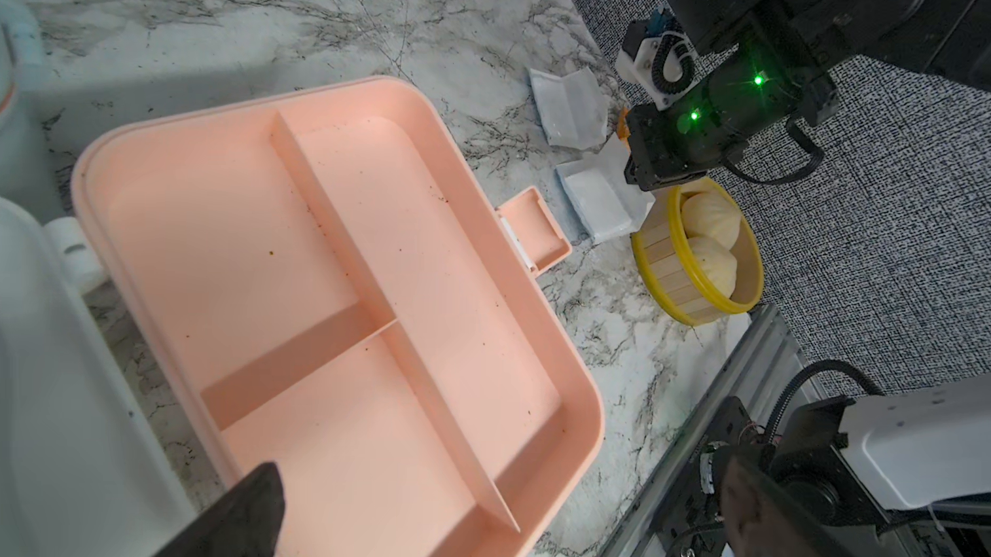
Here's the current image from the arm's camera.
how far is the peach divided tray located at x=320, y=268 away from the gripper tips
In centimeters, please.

13.2 centimeters

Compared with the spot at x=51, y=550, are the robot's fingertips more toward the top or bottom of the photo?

top

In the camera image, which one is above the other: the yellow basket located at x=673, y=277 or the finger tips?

the yellow basket located at x=673, y=277

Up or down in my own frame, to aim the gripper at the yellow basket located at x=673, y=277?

down

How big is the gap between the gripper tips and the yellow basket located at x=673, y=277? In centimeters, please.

42.8 centimeters

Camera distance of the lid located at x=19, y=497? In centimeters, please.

13.0 centimeters

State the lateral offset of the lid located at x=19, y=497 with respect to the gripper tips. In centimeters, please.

14.1 centimeters to the left

